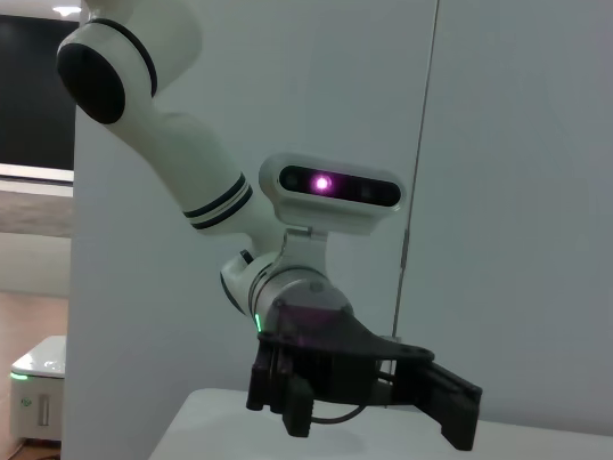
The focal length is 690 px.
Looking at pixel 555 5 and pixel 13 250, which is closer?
pixel 555 5

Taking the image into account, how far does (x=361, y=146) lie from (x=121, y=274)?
318 mm

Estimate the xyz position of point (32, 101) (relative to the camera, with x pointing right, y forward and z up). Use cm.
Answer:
(-222.3, 564.8, 104.5)

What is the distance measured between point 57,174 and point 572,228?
551.9 centimetres

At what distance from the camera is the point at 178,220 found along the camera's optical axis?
79.3 cm

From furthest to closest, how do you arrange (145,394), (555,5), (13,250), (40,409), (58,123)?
(58,123) → (13,250) → (40,409) → (145,394) → (555,5)

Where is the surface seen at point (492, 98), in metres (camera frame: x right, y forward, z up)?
(0.199, 0.744, 0.140)

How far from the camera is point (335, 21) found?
0.75 meters

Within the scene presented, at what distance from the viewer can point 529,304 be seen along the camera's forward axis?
0.78 meters

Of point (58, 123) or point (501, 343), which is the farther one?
point (58, 123)

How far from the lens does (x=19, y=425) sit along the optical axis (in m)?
2.12

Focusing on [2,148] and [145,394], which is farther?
[2,148]

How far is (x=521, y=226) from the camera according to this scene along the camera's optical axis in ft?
2.50

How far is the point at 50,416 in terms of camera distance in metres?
2.11

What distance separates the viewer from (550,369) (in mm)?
787

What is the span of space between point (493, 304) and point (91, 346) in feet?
1.56

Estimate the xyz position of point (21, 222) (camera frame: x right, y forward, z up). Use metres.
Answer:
(-2.013, 4.898, 0.056)

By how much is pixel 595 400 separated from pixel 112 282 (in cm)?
57.3

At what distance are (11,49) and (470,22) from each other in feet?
18.35

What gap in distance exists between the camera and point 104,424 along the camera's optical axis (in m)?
0.84

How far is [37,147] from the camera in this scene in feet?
18.72

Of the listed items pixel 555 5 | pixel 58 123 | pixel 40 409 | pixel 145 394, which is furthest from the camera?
pixel 58 123

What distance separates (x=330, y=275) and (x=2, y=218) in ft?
15.53
